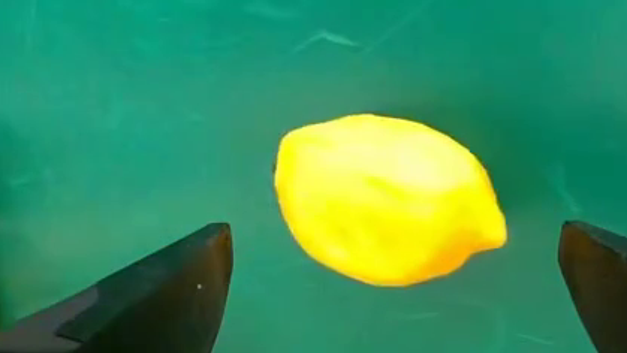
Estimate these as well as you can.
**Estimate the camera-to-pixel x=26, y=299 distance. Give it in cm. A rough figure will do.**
29 centimeters.

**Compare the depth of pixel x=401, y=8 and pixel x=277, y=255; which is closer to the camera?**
Pixel x=401, y=8.

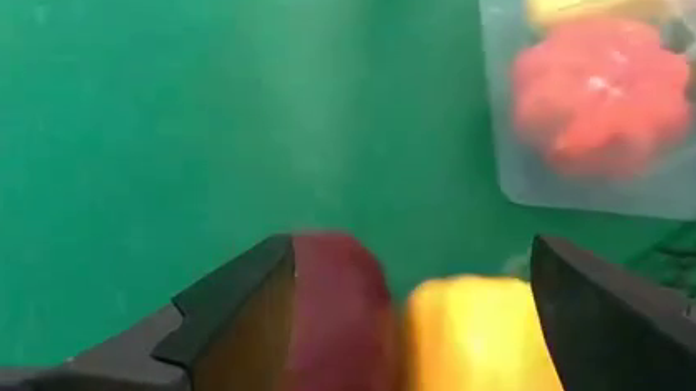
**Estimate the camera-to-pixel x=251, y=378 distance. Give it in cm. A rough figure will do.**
8 centimeters.

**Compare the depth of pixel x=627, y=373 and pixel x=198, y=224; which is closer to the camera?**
Pixel x=627, y=373.

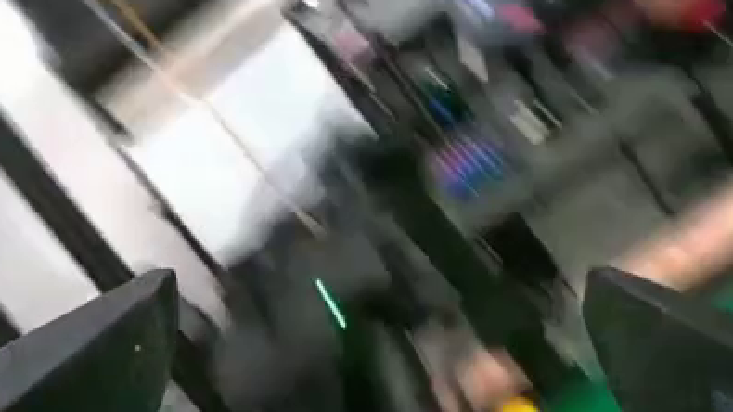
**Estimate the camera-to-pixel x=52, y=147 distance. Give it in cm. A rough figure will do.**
261 centimeters.

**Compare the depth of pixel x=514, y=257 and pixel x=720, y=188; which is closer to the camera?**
Pixel x=514, y=257.

